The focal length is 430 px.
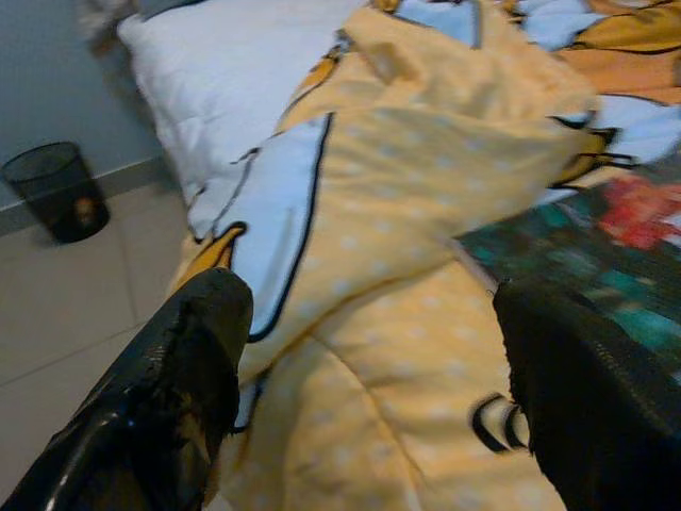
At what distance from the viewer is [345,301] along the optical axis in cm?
27.9

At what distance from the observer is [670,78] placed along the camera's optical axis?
0.44 meters

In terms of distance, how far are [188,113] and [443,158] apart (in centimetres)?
50.8

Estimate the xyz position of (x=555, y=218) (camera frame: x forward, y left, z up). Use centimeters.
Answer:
(30.1, -15.2, 2.4)

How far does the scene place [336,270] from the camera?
0.28 meters

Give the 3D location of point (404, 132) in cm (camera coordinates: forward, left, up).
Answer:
(31.8, -4.9, 8.9)

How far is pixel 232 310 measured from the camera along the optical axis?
3.71 inches

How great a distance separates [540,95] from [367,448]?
1.037 feet

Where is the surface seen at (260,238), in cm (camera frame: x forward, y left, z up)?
(30.4, 5.5, 1.0)

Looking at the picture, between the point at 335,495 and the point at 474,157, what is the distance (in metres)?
0.24

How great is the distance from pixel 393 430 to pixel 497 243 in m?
0.14

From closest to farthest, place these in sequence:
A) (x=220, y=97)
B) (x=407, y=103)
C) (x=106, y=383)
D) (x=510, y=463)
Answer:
(x=106, y=383) → (x=510, y=463) → (x=407, y=103) → (x=220, y=97)

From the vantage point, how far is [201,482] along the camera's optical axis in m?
0.07

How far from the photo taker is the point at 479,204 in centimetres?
31.1

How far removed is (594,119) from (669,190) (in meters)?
0.08

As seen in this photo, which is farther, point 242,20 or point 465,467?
point 242,20

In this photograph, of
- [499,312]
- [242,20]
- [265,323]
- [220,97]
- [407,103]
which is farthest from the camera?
[242,20]

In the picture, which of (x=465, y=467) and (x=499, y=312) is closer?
(x=499, y=312)

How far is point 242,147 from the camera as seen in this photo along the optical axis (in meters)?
0.52

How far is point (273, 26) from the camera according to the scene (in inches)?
34.26

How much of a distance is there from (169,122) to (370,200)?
22.99 inches

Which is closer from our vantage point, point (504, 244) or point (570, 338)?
point (570, 338)

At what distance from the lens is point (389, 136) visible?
317 millimetres
